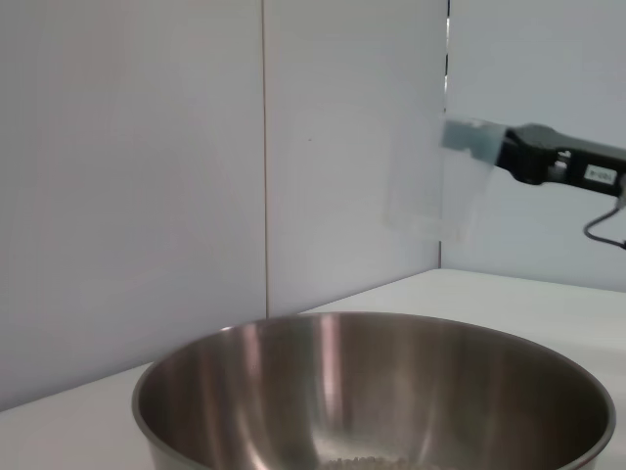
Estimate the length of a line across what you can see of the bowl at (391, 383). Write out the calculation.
Physical size ≈ 20.2 cm
Edge pixels: (133, 391), (605, 391)
Apparent size = 605 - 133 = 472 px
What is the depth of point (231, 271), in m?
0.632
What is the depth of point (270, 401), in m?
0.352
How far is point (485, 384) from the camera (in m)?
0.335
